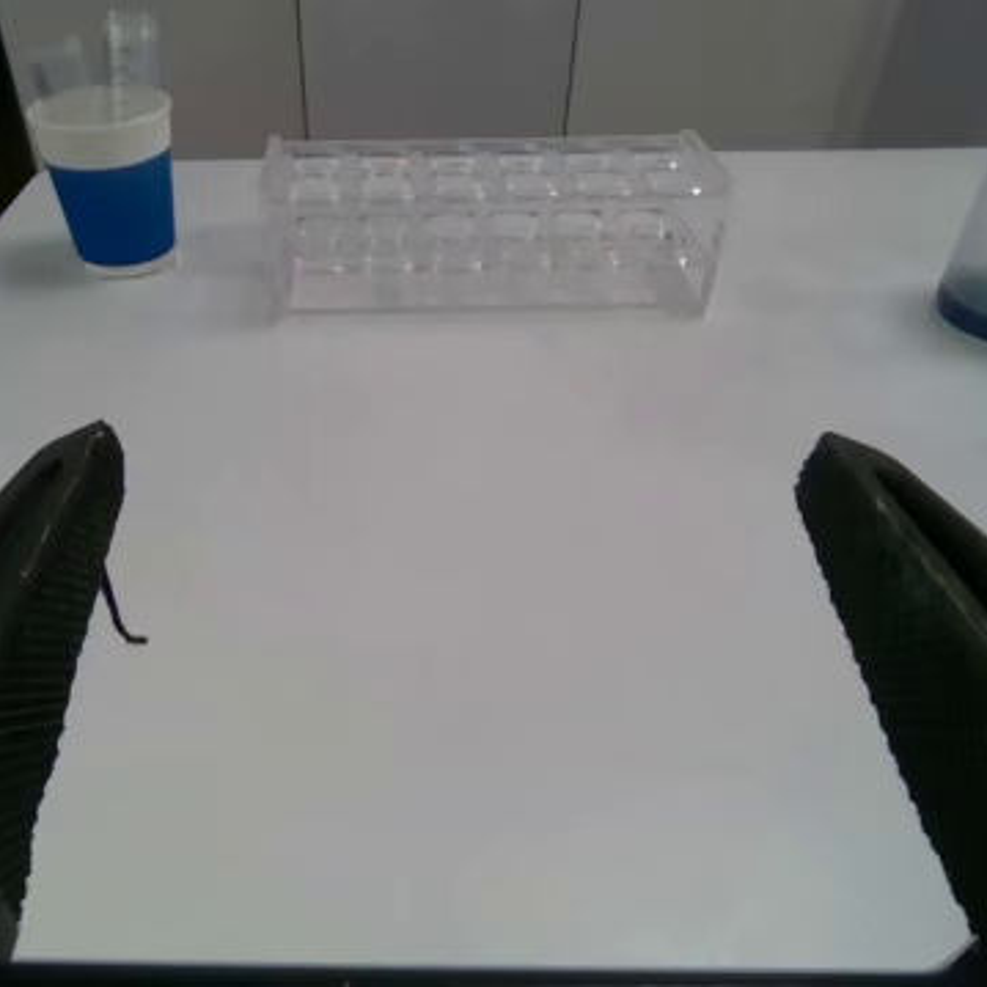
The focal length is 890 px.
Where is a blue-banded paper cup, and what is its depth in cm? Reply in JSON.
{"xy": [103, 125], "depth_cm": 46.6}
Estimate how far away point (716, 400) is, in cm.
42.1
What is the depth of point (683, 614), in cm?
32.2
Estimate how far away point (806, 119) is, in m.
1.099
